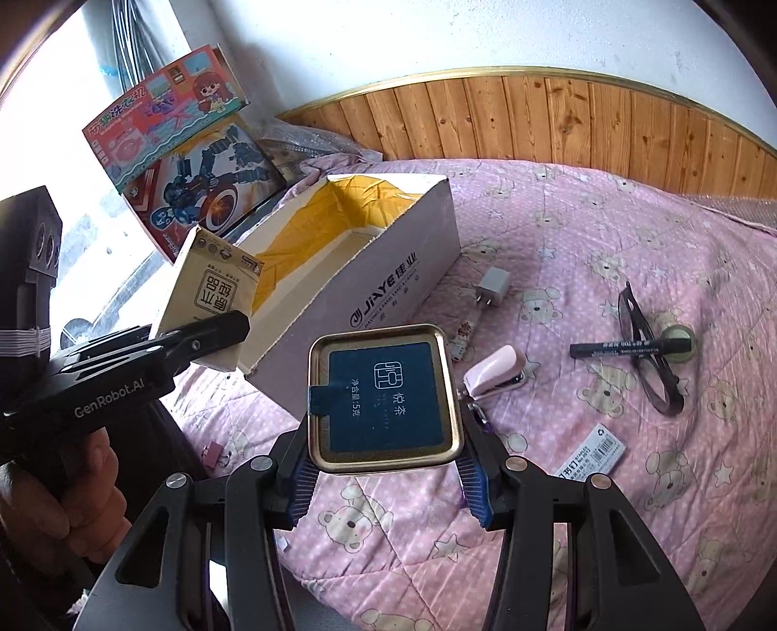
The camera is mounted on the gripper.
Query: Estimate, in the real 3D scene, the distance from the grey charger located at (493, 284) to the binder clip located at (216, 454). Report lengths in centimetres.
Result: Around 39.1 centimetres.
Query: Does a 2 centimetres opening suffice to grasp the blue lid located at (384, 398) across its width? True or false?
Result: False.
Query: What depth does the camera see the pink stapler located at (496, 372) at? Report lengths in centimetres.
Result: Around 24.5 centimetres.
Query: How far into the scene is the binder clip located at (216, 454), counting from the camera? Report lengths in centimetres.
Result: Around 30.2 centimetres.
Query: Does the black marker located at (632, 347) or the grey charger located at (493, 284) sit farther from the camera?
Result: The grey charger.
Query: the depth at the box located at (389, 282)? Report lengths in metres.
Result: Around 0.294 metres.
